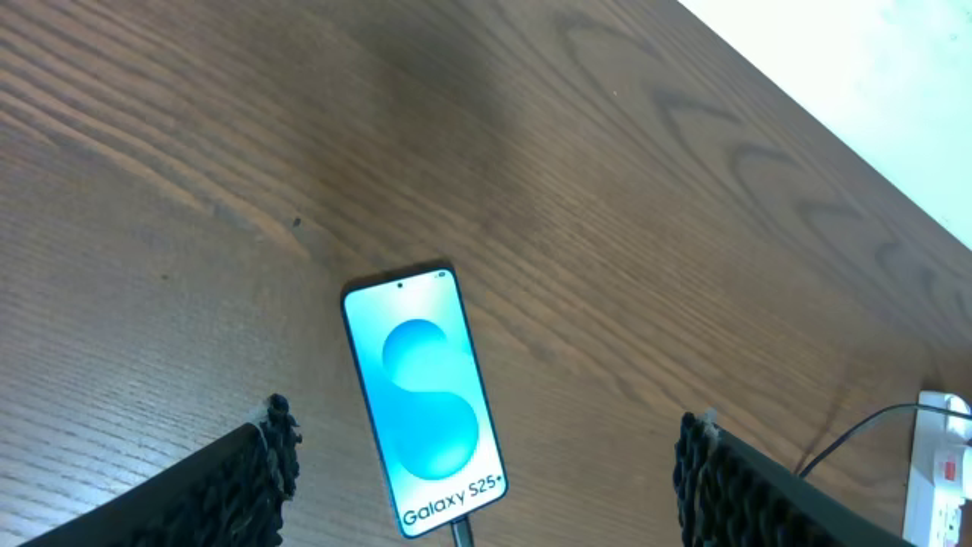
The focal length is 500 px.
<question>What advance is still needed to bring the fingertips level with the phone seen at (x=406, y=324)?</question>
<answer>Roughly 0.189 meters ahead of the tips.</answer>
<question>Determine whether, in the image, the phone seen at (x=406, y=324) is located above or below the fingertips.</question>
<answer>In the image, the phone seen at (x=406, y=324) is above the fingertips.</answer>
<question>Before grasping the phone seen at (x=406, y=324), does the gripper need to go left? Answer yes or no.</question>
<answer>Yes</answer>
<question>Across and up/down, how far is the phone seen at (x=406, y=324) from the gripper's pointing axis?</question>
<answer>Move 0.051 meters left and 0.090 meters down.</answer>
